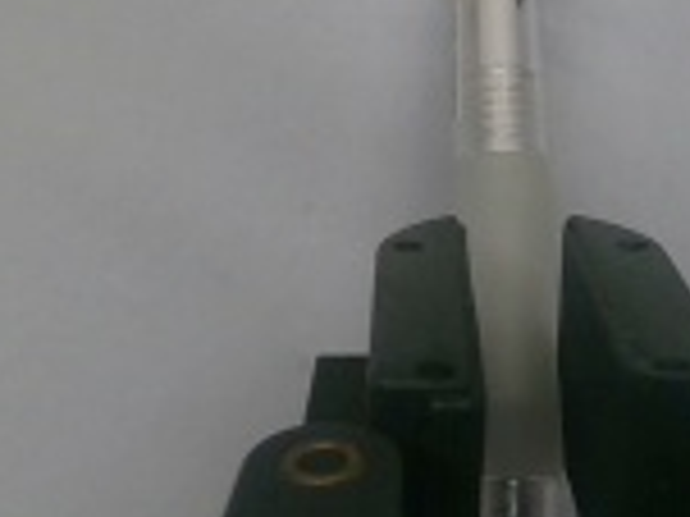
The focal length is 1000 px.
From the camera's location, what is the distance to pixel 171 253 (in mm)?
133

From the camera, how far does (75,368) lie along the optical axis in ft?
0.42

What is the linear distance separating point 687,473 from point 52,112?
0.339ft

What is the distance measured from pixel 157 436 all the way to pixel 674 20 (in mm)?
97

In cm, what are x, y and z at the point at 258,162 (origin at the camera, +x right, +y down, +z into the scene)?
(-1.2, -1.3, 13.9)

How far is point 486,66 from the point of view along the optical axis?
0.379 ft

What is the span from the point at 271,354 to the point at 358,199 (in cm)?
2.5

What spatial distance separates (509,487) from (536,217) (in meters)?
0.03

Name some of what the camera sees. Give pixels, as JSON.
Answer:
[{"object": "clear pen", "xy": [500, 34]}]

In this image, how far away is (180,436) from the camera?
0.12m

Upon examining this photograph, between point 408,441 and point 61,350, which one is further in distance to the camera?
point 61,350

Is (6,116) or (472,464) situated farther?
(6,116)

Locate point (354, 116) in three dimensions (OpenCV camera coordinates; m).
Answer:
(0.002, -0.020, 0.142)

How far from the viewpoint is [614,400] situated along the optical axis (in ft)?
0.24

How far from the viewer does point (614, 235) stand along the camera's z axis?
9.5 centimetres

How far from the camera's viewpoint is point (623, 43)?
0.482 ft

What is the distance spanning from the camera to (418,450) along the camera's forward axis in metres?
0.07
